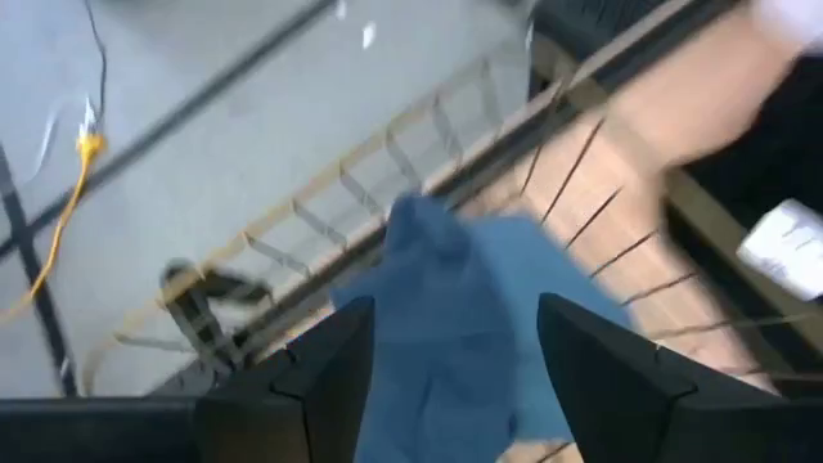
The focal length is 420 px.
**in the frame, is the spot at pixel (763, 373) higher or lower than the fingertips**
Lower

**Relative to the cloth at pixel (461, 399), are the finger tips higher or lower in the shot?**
Higher

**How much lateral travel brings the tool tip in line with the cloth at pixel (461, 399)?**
Right 1.4cm

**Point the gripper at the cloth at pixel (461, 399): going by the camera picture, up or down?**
Down

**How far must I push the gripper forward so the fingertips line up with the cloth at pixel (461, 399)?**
7.9cm

